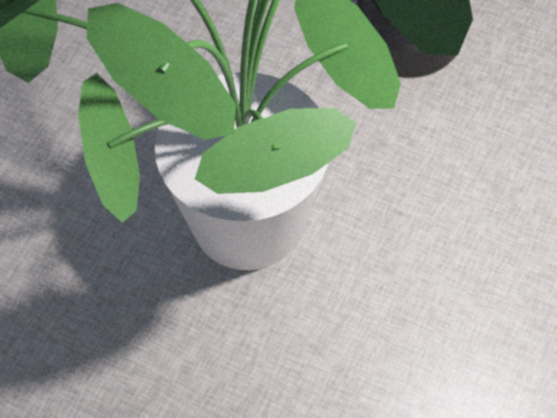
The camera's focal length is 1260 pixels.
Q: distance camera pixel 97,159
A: 64.9 centimeters
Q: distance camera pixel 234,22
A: 90.3 centimeters
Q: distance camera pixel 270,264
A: 80.4 centimeters
